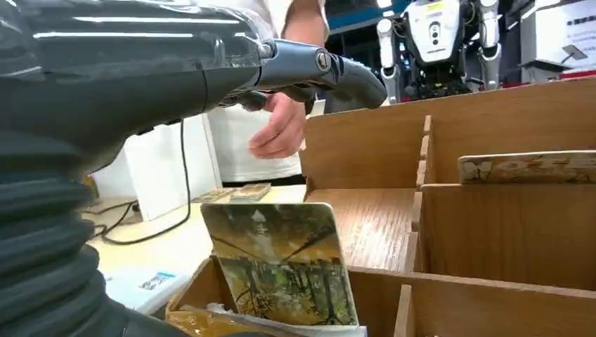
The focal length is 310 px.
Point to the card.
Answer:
(281, 263)

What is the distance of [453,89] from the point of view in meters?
1.795

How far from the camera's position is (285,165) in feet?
2.293

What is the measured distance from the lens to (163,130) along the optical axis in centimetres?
56.0

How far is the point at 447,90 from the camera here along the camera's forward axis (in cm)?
181.9

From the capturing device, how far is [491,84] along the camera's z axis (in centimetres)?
175.5
